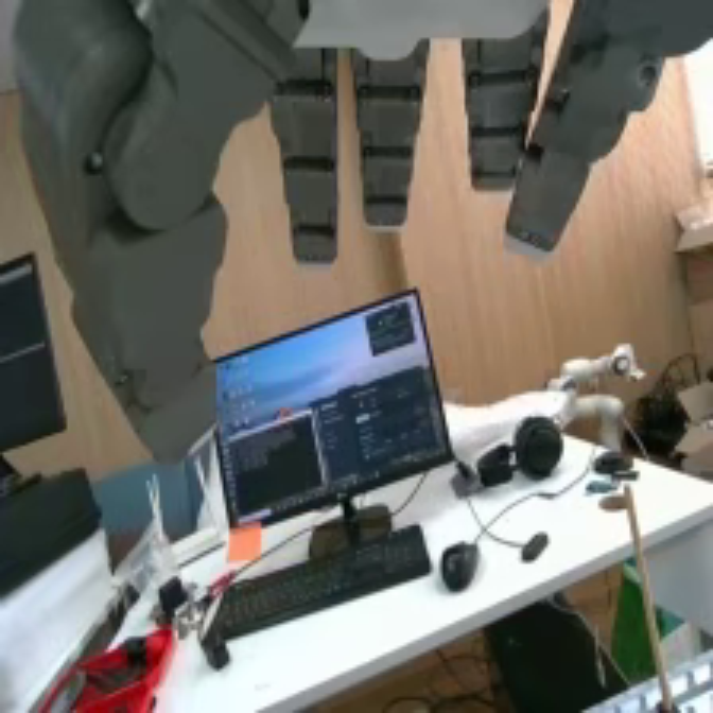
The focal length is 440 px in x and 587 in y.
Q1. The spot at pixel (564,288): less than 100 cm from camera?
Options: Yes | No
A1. No

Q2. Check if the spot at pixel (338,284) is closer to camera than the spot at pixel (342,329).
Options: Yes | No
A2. No

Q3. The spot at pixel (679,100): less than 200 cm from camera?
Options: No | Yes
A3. No

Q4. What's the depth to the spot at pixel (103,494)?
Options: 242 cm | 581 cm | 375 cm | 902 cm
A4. 242 cm

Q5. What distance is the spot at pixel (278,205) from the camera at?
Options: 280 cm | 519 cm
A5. 280 cm

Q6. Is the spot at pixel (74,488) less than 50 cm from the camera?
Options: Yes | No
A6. No

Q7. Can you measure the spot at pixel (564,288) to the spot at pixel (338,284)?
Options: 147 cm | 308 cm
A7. 147 cm

